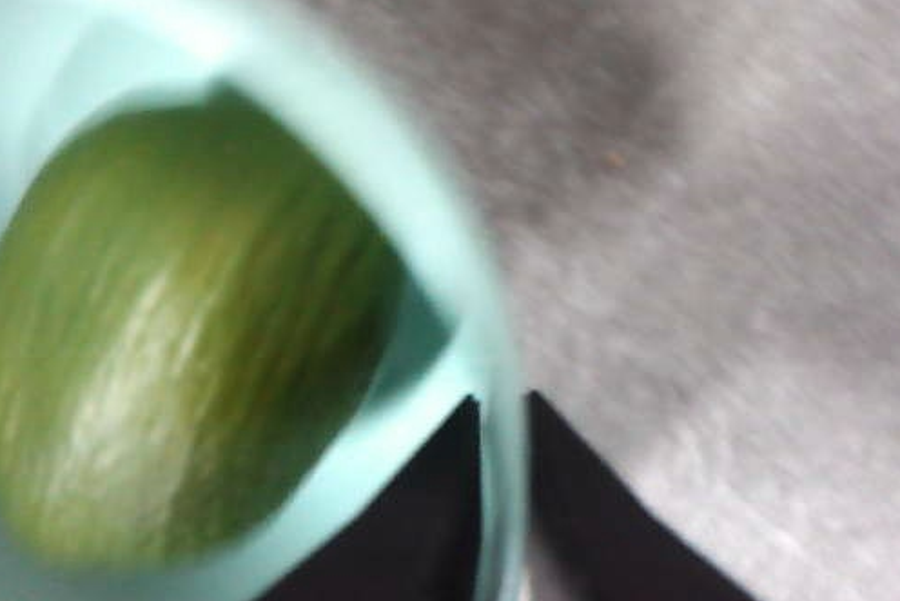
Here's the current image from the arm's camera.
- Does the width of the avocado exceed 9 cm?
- No
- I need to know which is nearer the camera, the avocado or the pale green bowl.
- The avocado
